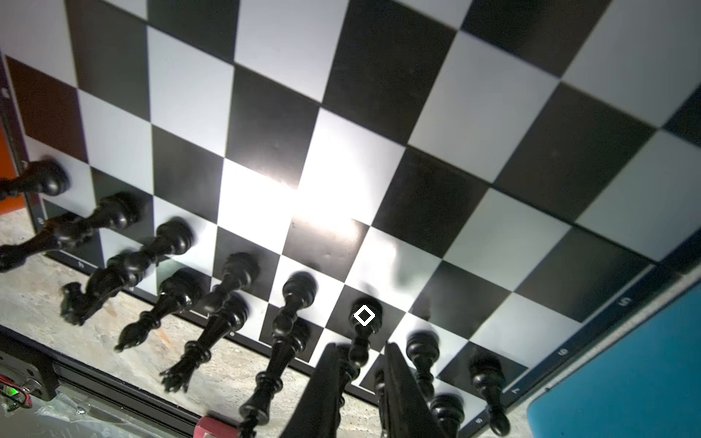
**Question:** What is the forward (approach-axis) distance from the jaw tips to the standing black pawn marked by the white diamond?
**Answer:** Roughly 0.020 meters ahead of the tips.

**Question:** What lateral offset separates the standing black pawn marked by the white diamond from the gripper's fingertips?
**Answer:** Something like 0.003 meters right.

